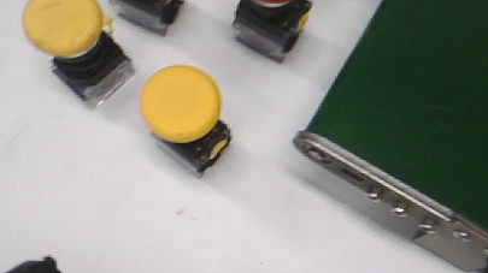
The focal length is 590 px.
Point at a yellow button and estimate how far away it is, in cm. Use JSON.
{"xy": [180, 95], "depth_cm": 27.5}
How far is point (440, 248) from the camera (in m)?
0.318
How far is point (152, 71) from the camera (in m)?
0.357
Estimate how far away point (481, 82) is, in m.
0.289
